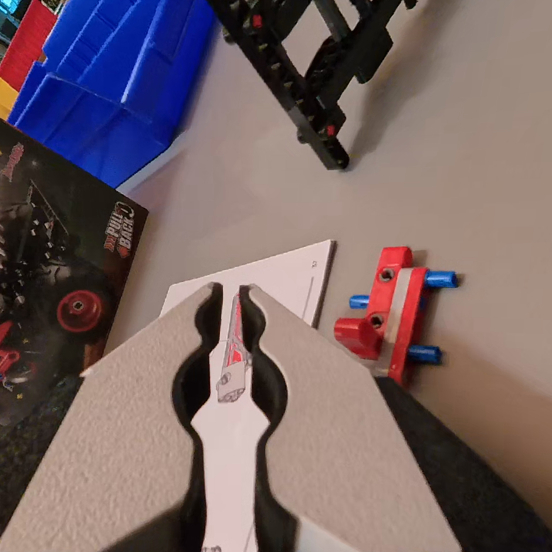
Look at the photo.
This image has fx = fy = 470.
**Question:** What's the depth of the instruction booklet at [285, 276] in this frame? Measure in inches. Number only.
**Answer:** 8.2

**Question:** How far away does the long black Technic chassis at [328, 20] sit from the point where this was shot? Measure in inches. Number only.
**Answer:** 7.9

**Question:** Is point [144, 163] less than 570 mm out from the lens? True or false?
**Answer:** true

